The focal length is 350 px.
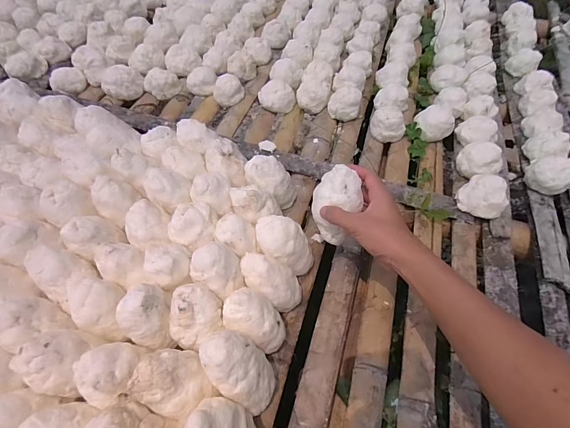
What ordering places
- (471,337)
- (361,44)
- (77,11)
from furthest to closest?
(77,11)
(361,44)
(471,337)

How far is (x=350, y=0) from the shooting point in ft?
3.134

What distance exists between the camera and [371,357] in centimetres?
45.7

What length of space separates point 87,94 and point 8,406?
67.2 cm

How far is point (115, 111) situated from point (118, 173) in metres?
0.257

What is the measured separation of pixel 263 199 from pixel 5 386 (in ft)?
1.235

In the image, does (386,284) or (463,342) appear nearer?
(463,342)

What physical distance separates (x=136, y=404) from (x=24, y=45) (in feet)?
3.039

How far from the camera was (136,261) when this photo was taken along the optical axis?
47.4cm

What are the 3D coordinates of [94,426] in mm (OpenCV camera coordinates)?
(-177, 197, 320)

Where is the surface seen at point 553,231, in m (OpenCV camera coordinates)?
(0.443, 0.028, 0.569)

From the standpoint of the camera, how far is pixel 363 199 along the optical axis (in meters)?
0.480

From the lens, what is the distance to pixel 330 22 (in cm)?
92.9

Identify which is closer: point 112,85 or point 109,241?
point 109,241

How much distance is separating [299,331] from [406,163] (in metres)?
0.392

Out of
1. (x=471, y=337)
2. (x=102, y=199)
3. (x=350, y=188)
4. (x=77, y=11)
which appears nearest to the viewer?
(x=471, y=337)

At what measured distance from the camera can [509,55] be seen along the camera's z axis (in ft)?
2.835

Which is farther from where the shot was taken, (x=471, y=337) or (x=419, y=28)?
(x=419, y=28)

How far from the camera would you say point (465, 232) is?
583 mm

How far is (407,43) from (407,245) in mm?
626

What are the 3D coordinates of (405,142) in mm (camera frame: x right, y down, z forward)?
(245, -145, 700)

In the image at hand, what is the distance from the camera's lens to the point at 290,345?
0.475 metres

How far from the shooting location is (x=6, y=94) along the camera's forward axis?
652 mm
